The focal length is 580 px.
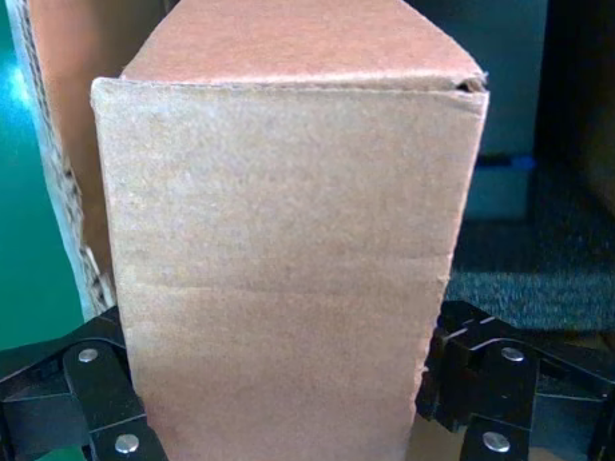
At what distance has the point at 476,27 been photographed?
0.488 meters

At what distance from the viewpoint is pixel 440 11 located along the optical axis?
0.486 meters

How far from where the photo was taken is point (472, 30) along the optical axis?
48.9 cm

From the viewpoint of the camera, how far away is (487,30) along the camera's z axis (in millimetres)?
488
